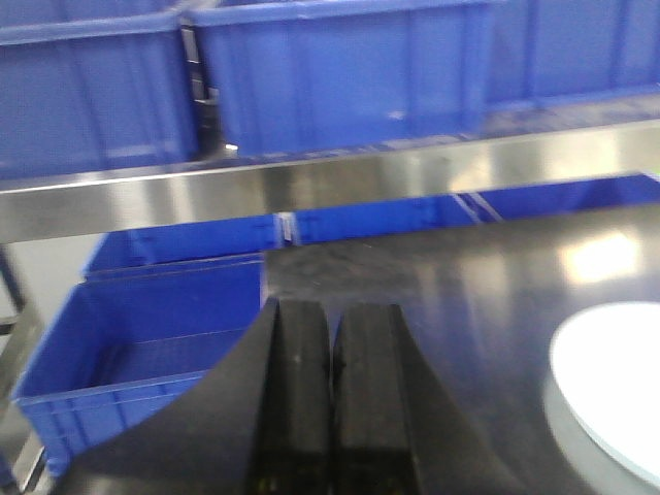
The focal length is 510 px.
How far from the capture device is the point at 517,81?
0.715 m

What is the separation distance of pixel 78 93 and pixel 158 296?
61.0 centimetres

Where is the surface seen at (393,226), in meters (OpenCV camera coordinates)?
(0.217, 0.000, 1.445)

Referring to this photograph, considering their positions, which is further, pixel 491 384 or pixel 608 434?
pixel 491 384

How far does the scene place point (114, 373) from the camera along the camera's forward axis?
104.6cm

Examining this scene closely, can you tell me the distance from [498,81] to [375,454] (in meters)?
0.723

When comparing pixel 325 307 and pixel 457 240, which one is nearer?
pixel 325 307

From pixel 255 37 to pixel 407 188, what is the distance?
0.786 ft

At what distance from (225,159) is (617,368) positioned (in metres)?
0.438

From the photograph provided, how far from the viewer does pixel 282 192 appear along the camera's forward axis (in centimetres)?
57.2

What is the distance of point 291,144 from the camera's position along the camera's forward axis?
0.616 m

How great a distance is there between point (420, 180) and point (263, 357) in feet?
1.685

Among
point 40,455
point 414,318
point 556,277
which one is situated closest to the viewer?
point 414,318

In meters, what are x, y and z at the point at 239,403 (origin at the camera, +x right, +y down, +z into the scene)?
(-0.012, 0.026, 0.076)

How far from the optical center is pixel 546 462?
32.7 cm

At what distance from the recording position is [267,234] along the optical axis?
1.379m

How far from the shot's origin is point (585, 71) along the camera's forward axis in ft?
2.370

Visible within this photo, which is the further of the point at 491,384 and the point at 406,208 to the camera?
the point at 406,208

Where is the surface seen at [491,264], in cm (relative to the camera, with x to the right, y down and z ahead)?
(18.2, 4.0, 53.2)

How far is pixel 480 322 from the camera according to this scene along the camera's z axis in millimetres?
451

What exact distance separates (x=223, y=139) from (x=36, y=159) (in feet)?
0.722

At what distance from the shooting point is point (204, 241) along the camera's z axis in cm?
136.0

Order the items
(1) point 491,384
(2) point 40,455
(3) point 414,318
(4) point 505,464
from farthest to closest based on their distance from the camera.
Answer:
(2) point 40,455
(3) point 414,318
(1) point 491,384
(4) point 505,464
